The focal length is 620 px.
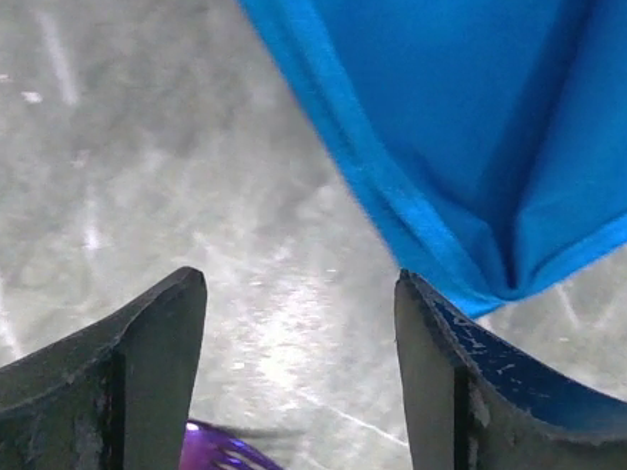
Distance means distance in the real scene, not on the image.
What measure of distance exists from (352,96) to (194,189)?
0.178 feet

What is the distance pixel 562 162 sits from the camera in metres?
0.189

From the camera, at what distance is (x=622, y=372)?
0.236 meters

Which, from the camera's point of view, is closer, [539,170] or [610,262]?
[539,170]

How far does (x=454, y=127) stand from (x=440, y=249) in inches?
1.47

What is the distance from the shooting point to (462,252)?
190 millimetres

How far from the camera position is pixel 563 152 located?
0.188 m

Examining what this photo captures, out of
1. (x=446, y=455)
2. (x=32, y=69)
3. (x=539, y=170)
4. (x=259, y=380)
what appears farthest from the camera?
(x=259, y=380)

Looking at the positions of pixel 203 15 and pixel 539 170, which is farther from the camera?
pixel 539 170

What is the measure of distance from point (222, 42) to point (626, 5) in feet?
0.388

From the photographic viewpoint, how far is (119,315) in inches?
4.41

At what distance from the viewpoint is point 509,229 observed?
0.637 feet

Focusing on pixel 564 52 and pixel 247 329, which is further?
pixel 247 329

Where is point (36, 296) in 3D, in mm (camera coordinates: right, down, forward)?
(-85, 19, 190)

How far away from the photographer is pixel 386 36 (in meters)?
0.174

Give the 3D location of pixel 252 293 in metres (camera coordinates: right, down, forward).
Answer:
(-0.020, 0.019, 0.200)

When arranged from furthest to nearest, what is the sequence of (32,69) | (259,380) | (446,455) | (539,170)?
(259,380), (539,170), (32,69), (446,455)

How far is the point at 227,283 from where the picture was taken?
0.198 m

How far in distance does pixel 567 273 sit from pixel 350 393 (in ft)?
0.277

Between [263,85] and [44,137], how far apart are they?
0.063 meters

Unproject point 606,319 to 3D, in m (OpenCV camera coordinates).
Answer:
(0.108, 0.031, 0.225)

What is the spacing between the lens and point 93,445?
0.264 ft
